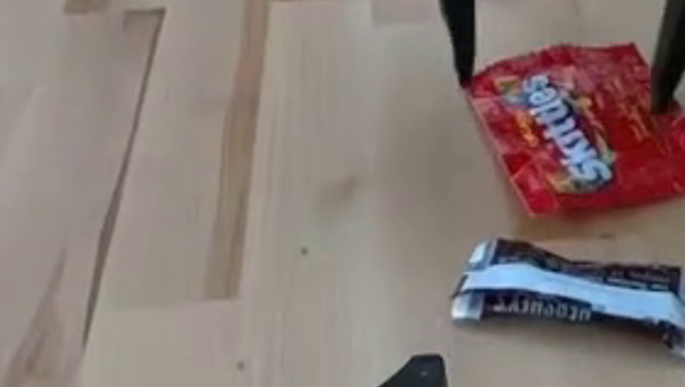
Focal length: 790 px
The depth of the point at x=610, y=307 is 217 millimetres.
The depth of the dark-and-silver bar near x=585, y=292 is 221 millimetres.
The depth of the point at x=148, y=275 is 264 millimetres.
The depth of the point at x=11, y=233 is 284 millimetres.
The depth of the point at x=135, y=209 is 284 millimetres.
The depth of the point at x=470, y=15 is 273 millimetres.
